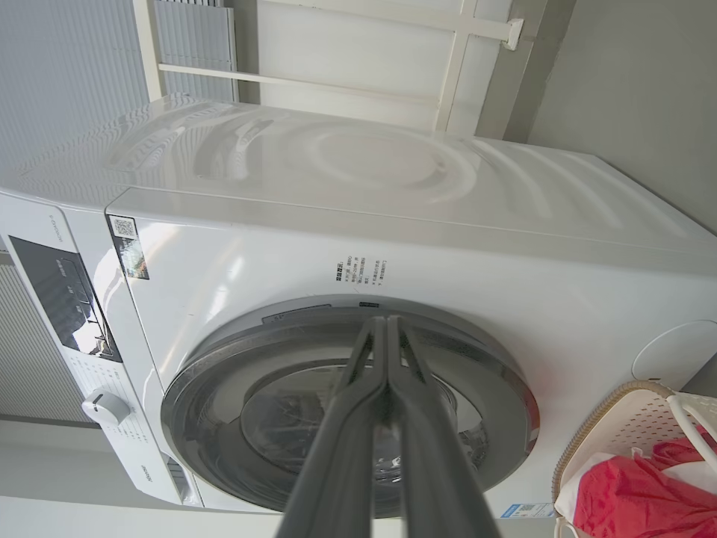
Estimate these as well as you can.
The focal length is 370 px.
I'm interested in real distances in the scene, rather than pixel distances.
distance from the spot at column 573, row 249 to the spot at column 559, row 184 - 181 mm.
the spot at column 100, row 466 distance from viewpoint - 1582 mm.
the spot at column 417, row 78 vs the spot at column 573, row 249 farther - The spot at column 417, row 78.
camera distance the spot at column 559, row 184 minus the spot at column 516, row 291 - 126 mm.
measured distance the spot at column 69, row 454 to the spot at column 417, row 78 - 2091 mm.
the spot at column 69, row 454 camera range - 1620 mm.
the spot at column 100, row 466 → the spot at column 253, row 364 length - 1740 mm.
